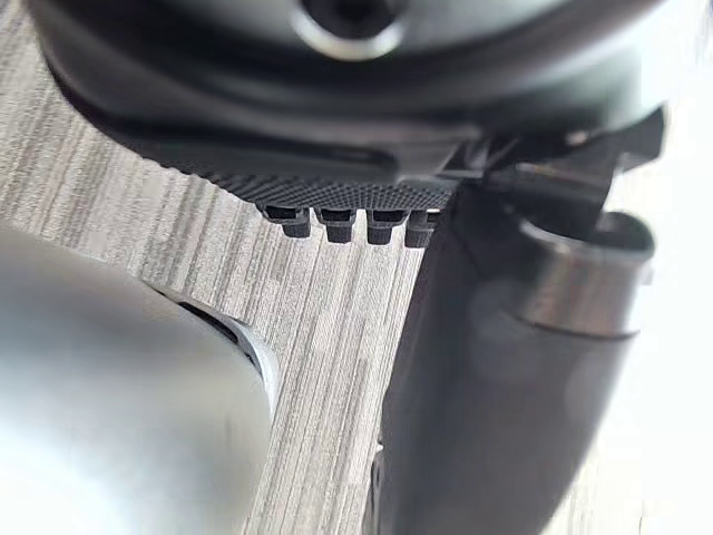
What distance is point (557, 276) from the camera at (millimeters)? 45mm
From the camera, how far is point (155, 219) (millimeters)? 725mm
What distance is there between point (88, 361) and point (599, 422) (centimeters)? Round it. 10cm
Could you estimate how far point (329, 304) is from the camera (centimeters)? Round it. 68cm
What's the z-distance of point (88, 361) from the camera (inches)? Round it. 3in
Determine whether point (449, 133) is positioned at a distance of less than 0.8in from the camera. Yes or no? no
